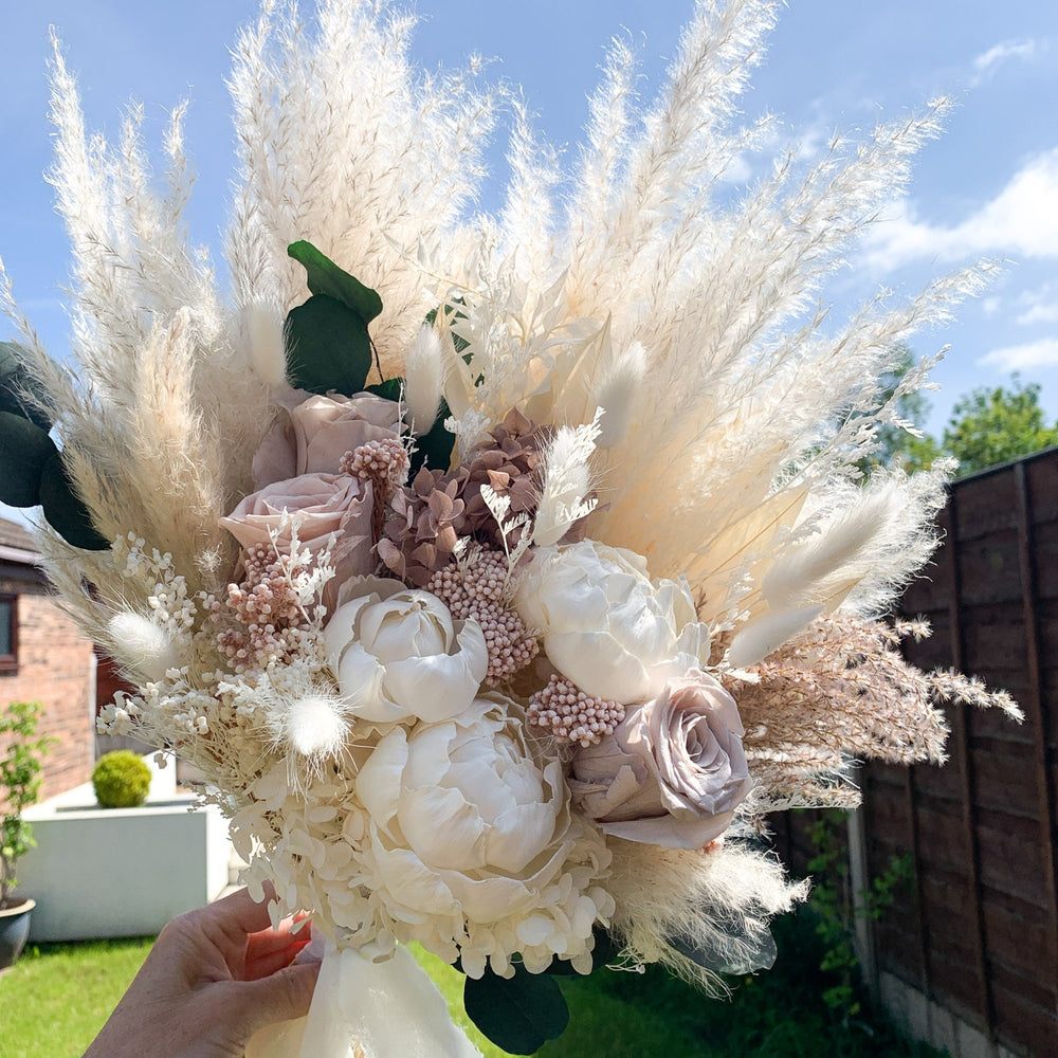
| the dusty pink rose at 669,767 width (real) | 5.6cm. |
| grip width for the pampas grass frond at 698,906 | 5.4cm. |
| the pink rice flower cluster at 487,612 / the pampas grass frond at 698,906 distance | 15.0cm. |
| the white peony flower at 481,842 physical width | 8.2cm. |
